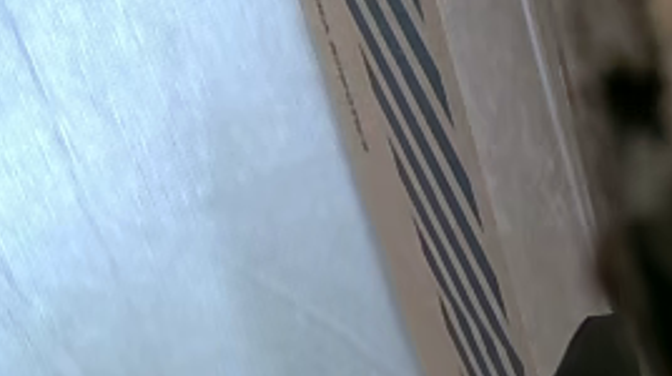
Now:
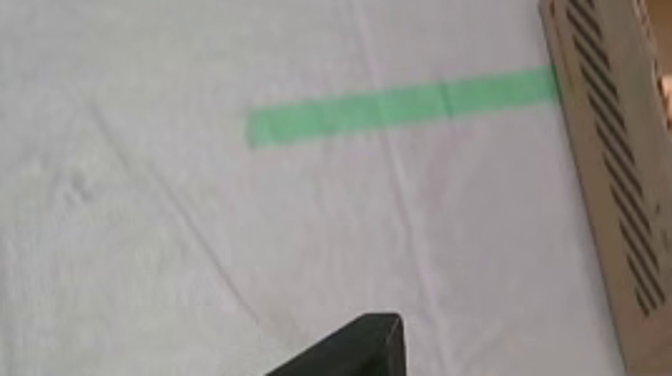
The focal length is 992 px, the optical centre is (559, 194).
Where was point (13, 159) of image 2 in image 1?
out of view
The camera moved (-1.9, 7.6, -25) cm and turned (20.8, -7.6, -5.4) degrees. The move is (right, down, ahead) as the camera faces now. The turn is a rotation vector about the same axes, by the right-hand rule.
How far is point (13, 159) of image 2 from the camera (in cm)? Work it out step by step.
In image 1: out of view, so can't triangulate
Estimated depth ≈ 41.5 cm
